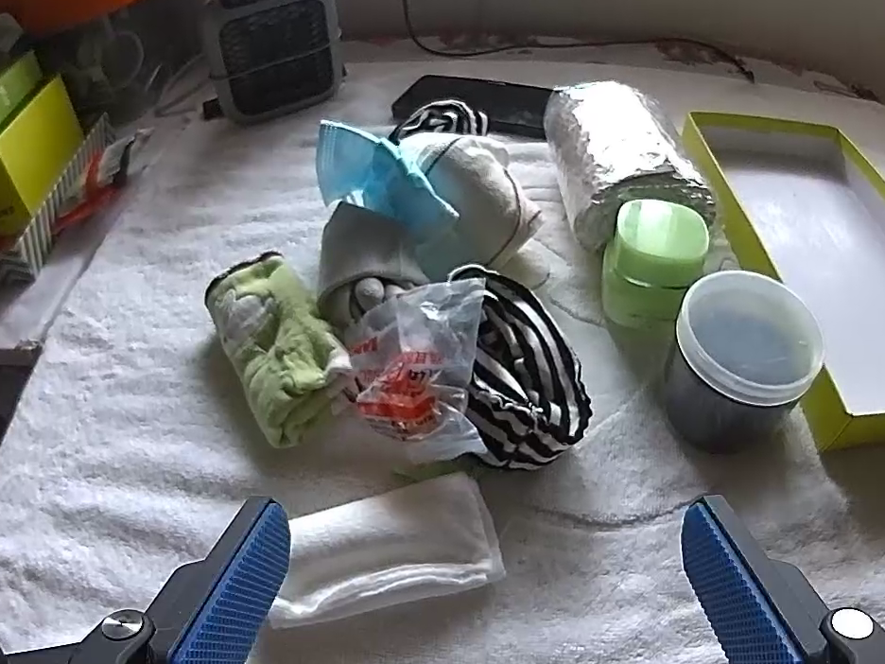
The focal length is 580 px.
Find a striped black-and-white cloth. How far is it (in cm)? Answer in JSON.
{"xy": [529, 402], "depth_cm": 24.8}
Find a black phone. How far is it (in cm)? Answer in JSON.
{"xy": [512, 107], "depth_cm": 45.6}
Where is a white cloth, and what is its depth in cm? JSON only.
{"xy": [413, 542], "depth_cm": 21.9}
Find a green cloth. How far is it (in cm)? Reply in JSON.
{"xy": [286, 355], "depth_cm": 26.1}
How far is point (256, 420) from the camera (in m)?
0.279
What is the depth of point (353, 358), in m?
0.260
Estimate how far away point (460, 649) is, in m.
0.209
